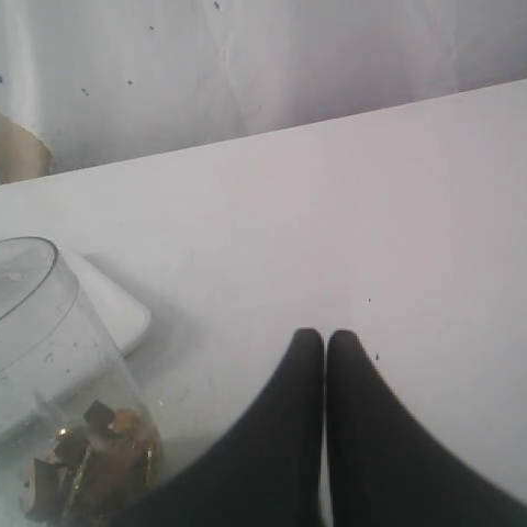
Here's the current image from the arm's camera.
Operator: How far the fingers are from the measuring cup near (33,374)? (in inches)
Robot: 7.3
Operator: What is the separation between the fingertips and the tray near (111,309)? (in inches)
Robot: 16.9
